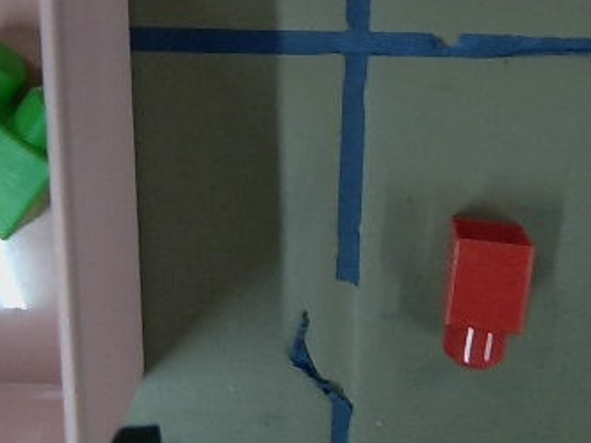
Does pixel (120, 88) sit beyond the 190 mm mark from the camera? (yes/no)
Yes
How far back from the lens is pixel (104, 18)?
296 mm
Can you tell me whether pixel (426, 420) or pixel (565, 48) is closer to the camera?
Pixel (565, 48)
What's the distance to pixel (584, 386) from the camera position?
362 mm
Is the separation between pixel (153, 251) and the camera under 260 mm? (yes/no)
No
